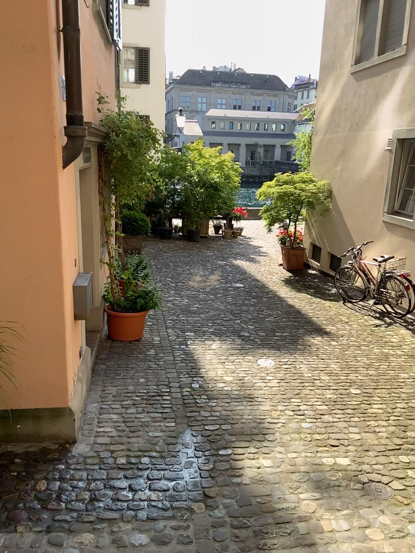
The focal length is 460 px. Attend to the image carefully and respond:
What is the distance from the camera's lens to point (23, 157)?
9.32 feet

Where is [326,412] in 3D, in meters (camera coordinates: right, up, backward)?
(1.02, -1.19, -3.96)

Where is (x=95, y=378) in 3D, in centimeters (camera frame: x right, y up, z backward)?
(-108, -99, -440)

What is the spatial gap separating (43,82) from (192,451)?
2.62 metres

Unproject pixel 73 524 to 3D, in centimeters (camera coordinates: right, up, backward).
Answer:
(-75, -140, -257)

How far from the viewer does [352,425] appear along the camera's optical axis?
3766 mm

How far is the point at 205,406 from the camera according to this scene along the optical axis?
398cm

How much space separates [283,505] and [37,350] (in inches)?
74.6

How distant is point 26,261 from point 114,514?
1641 mm

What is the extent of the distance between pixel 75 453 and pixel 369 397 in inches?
104

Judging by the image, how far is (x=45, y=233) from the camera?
9.65 feet

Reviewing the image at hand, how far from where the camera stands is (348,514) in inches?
108

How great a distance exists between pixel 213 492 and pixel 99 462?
81 centimetres

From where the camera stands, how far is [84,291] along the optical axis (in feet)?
12.7

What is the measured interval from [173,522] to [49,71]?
2.71 meters

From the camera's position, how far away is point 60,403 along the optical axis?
3342 mm

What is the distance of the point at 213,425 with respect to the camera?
12.1 ft

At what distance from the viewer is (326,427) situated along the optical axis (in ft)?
12.2
